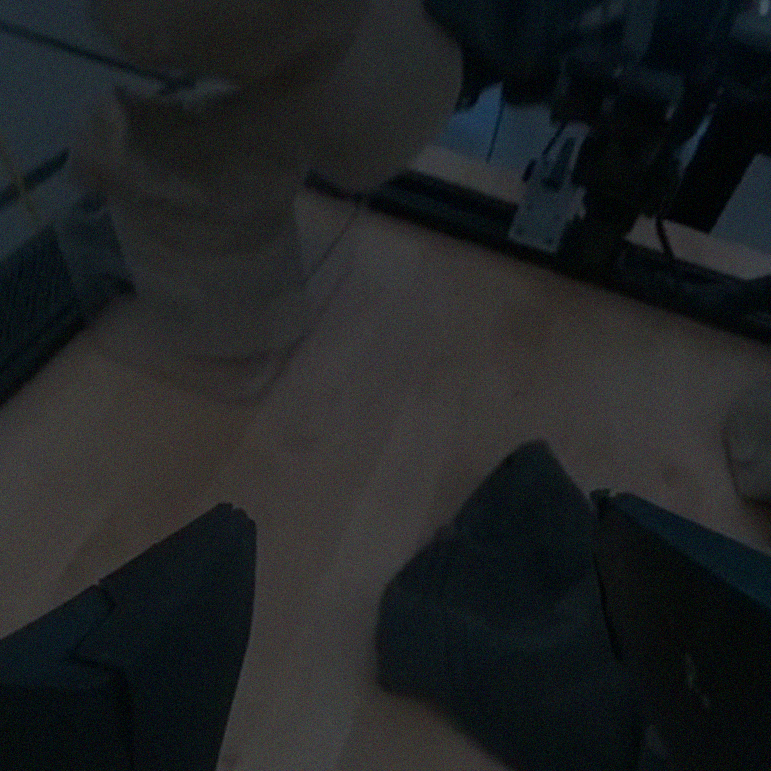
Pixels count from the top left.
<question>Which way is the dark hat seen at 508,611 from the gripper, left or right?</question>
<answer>right</answer>
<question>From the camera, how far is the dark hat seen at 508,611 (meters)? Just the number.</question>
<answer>0.42</answer>
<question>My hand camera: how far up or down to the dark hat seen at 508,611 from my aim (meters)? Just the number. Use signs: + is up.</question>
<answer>-0.21</answer>
